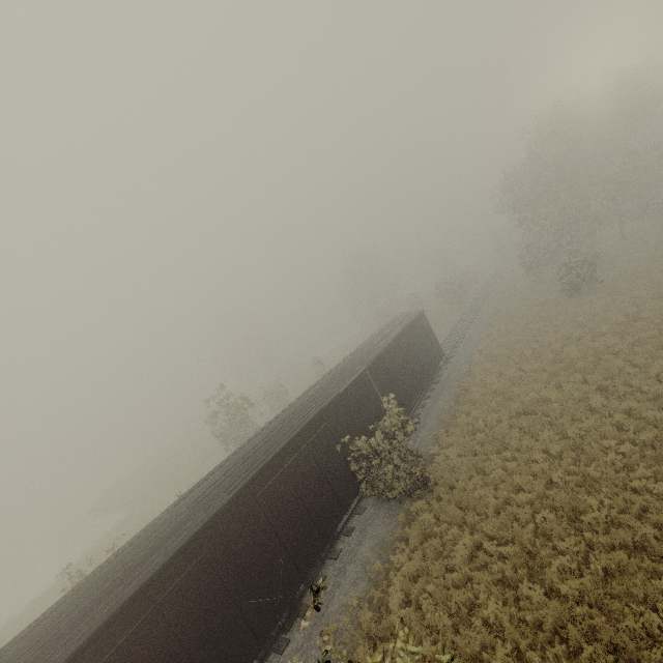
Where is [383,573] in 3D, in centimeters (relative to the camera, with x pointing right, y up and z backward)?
(174, -806, -1105)

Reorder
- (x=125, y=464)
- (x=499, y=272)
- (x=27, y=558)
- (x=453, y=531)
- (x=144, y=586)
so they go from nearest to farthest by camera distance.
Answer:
(x=144, y=586) → (x=453, y=531) → (x=27, y=558) → (x=499, y=272) → (x=125, y=464)

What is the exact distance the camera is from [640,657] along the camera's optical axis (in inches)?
251

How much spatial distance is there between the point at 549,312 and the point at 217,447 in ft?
114

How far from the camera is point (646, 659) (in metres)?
6.29

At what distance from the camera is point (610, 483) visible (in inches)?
394

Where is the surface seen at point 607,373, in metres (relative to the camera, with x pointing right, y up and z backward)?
(12.60, -1.91, -15.12)

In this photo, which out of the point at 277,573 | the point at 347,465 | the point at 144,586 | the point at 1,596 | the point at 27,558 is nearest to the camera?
the point at 144,586

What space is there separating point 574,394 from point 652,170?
2968 cm

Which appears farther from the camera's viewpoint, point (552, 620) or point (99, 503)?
point (99, 503)

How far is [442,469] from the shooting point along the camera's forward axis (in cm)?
1447

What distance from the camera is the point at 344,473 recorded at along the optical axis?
13.0m

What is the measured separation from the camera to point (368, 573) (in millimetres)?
11070

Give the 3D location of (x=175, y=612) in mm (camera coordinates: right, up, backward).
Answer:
(-3632, -6552, -7723)

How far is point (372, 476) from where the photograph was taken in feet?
42.3

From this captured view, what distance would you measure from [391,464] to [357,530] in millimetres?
2832

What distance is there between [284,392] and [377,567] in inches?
1080

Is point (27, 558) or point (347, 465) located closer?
point (347, 465)

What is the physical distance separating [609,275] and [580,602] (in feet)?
87.4

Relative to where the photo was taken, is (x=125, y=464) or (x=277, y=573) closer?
(x=277, y=573)
